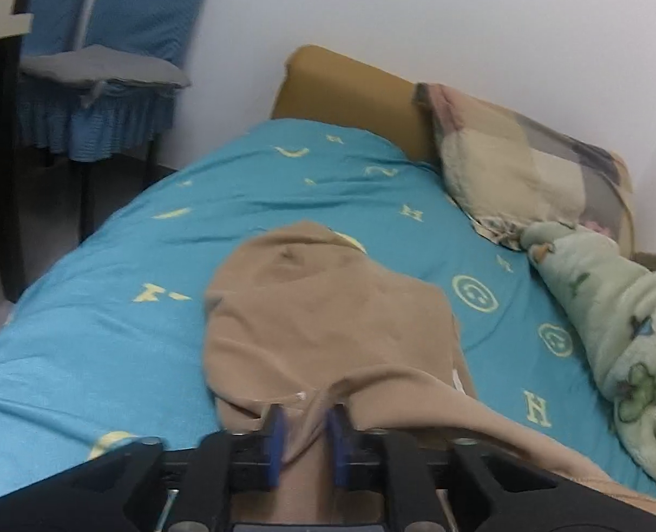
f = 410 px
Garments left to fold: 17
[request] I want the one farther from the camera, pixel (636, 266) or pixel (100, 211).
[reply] Pixel (100, 211).
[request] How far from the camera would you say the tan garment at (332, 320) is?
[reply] 25.5 cm.
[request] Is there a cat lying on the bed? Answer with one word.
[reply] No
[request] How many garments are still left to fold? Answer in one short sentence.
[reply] There are 17 garments left to fold.
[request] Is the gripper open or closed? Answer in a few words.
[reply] Open
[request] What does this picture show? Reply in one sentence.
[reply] A black robot gripper is in front of a tan garment lying on a bed with a blue patterned sheet, with a plaid pillow and a rolled pale green blanket to the right.
